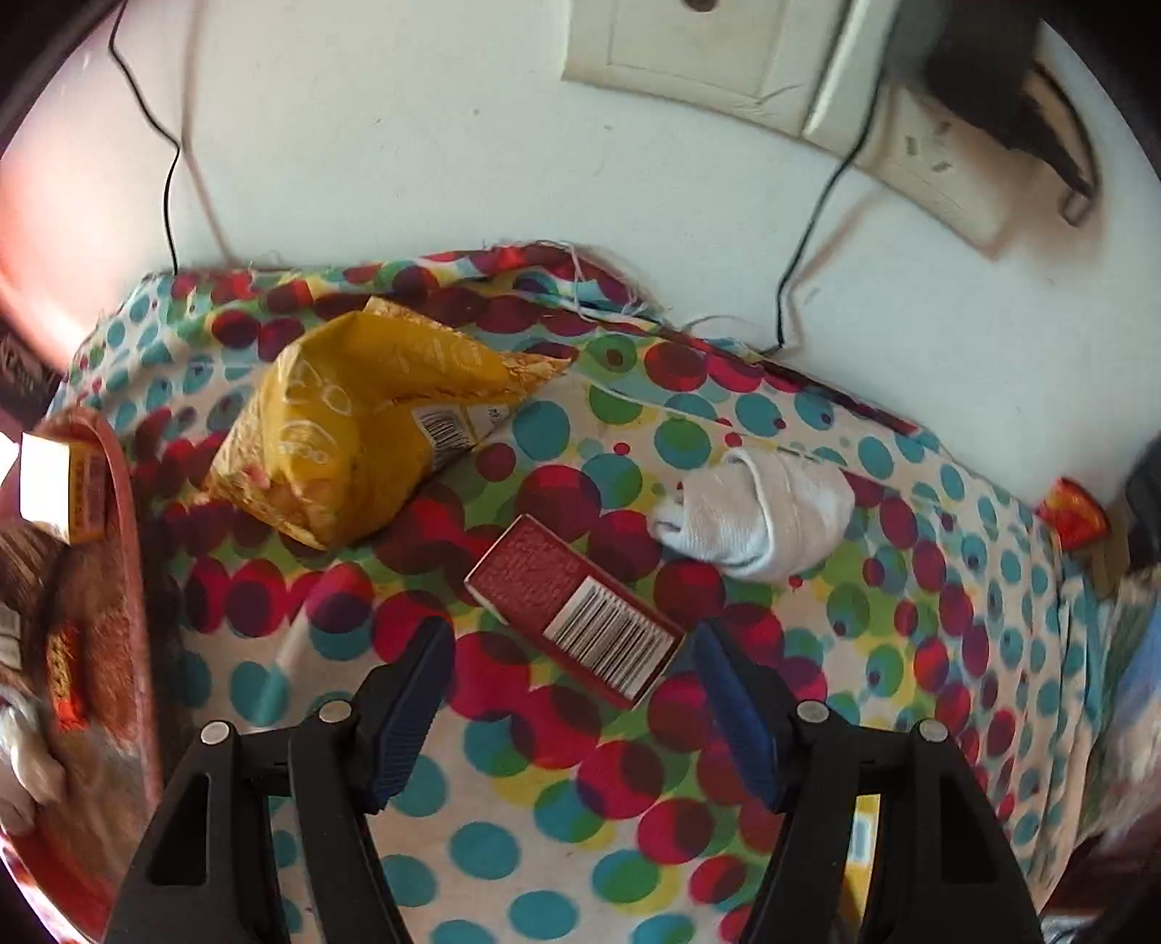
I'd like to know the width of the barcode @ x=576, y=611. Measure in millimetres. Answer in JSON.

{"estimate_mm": 21}

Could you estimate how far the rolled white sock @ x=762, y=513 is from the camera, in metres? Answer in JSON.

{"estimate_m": 0.13}

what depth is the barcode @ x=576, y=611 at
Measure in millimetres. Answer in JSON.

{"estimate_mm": 123}

